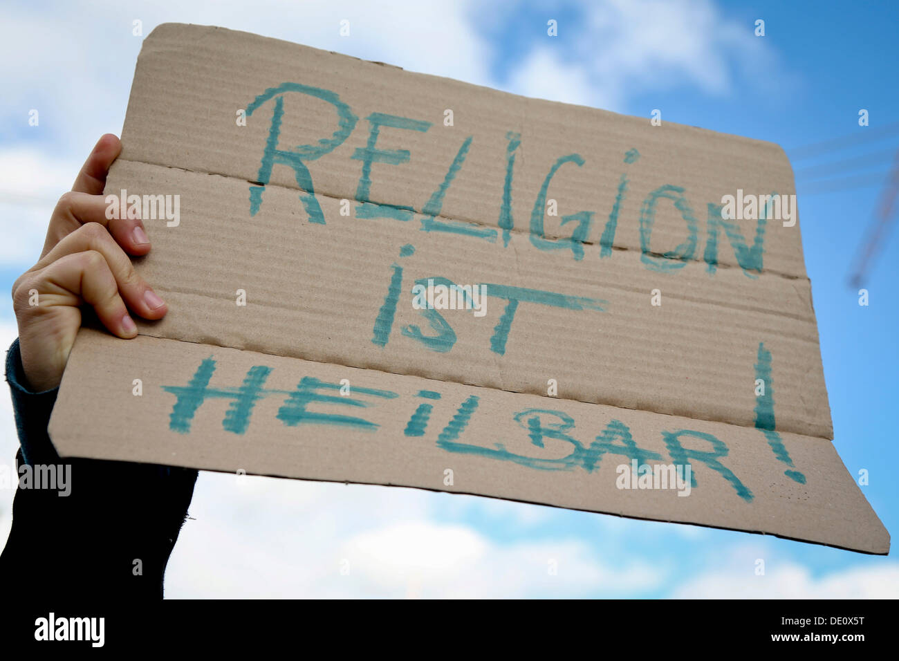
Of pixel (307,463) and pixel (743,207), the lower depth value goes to pixel (307,463).
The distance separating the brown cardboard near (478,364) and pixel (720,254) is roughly 153mm.
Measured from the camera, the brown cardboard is 420mm away.
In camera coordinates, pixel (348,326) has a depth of 415mm.
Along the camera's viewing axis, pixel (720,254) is 470mm out.
